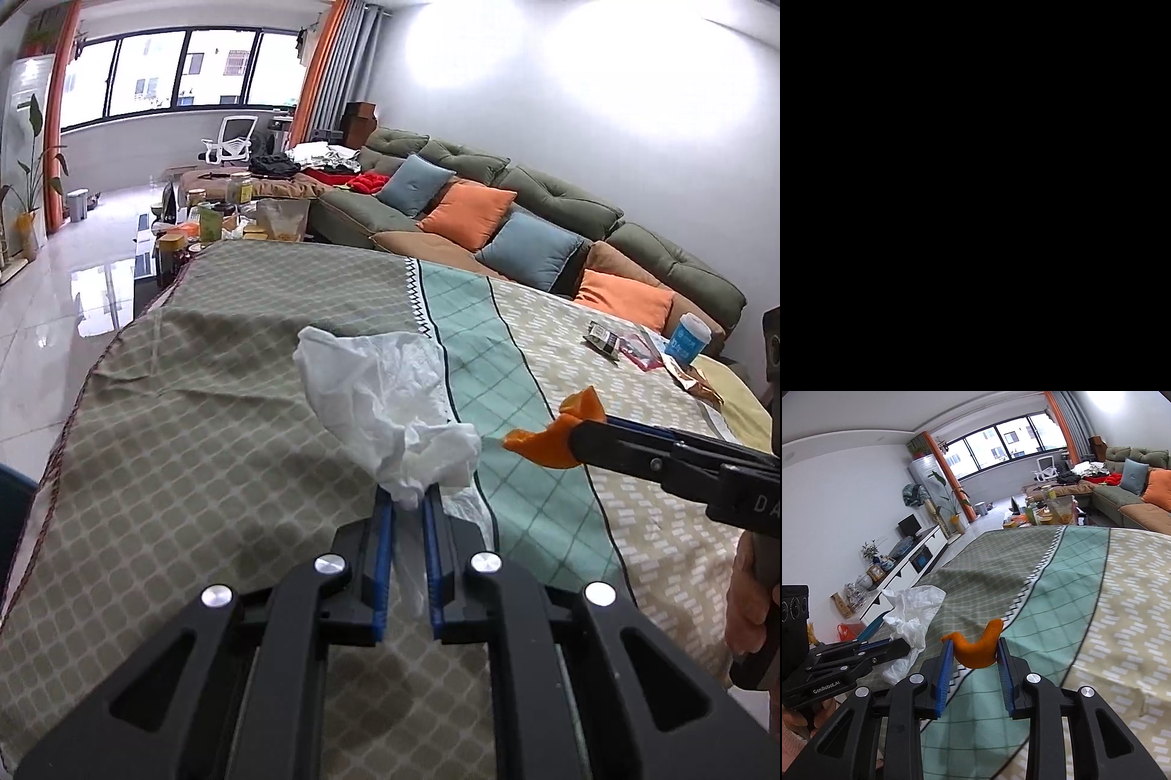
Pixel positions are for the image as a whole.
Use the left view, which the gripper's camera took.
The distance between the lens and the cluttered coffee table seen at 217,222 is ninety-three centimetres.
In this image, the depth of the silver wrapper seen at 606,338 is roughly thirty-seven centimetres.
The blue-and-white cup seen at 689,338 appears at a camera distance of forty centimetres.
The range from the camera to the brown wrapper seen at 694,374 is thirty-nine centimetres.
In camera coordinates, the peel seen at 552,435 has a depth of sixteen centimetres.
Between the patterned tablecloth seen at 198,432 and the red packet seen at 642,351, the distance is forty-eight centimetres.
